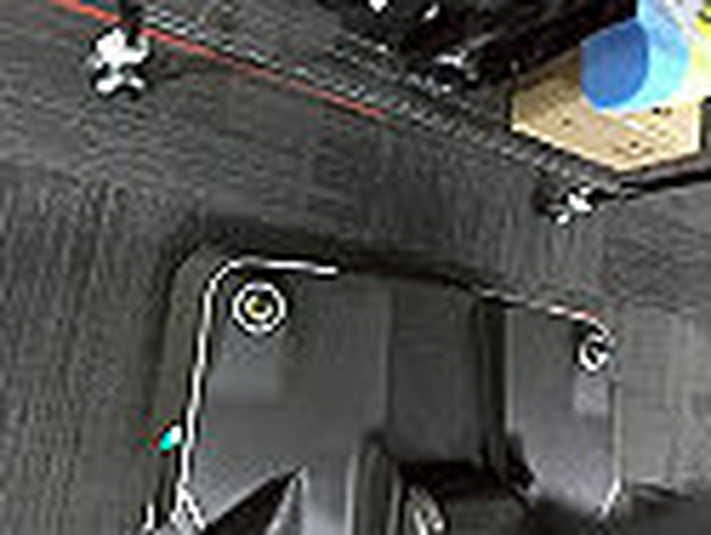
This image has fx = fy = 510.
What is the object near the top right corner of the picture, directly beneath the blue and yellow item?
It is a light tan, box-shaped object that resembles wood or cardboard.
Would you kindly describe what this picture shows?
The picture is a blurry view of a dark grey floor, with a black piece of equipment in the foreground and a dark framed structure holding several items along the top.
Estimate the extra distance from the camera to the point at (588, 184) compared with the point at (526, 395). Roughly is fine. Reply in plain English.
The depth of the point at (588, 184) minus the depth of the point at (526, 395) comes out to 473 mm.
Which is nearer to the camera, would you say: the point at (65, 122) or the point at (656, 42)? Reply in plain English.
Between the point at (65, 122) and the point at (656, 42), the one more in the foreground is the point at (656, 42).
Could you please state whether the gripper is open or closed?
This cannot be determined, as the gripper's fingers are not clearly visible in the picture.
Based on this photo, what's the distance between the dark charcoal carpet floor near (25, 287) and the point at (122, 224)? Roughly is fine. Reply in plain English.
In the real scene, the dark charcoal carpet floor near (25, 287) and the point at (122, 224) are separated by 155 mm, point to point.
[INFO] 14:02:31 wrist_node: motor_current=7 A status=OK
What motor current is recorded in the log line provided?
7 A
